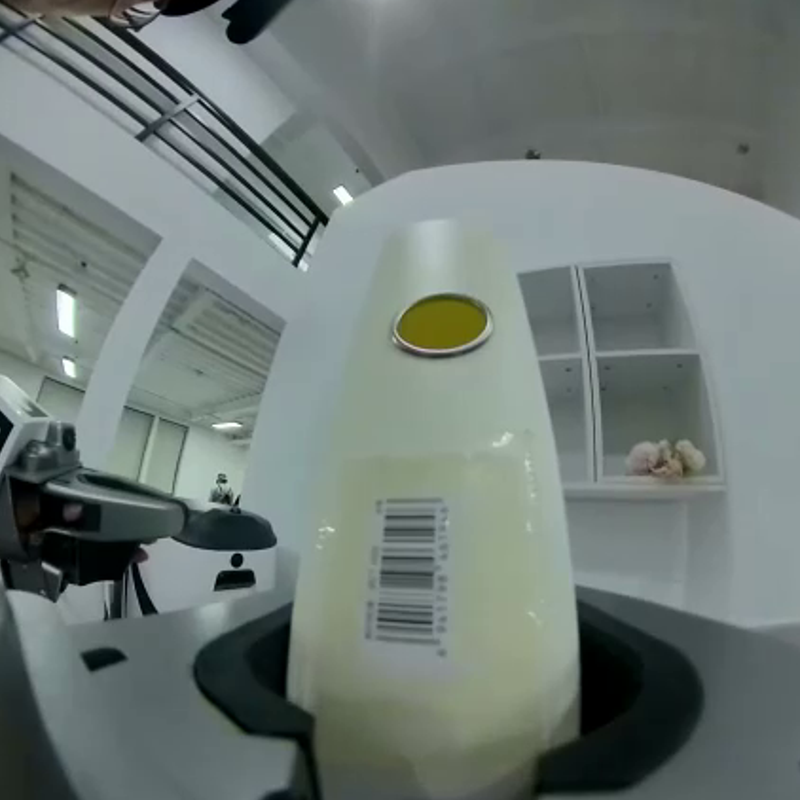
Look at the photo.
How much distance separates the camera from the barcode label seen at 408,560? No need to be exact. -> It's about 6 centimetres away.
